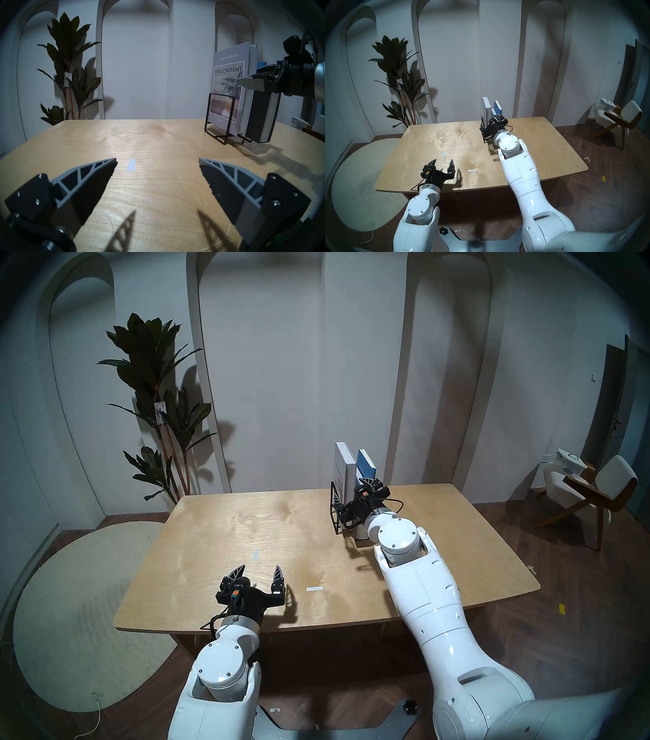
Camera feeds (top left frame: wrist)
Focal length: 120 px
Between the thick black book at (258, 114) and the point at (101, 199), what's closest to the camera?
the point at (101, 199)

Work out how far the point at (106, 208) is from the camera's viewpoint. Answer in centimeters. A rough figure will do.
16 cm

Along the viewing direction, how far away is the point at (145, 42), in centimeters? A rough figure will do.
135 cm

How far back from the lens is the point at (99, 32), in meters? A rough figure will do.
1.16 m

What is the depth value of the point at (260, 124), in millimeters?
298 mm

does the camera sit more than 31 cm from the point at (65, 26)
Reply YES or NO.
YES

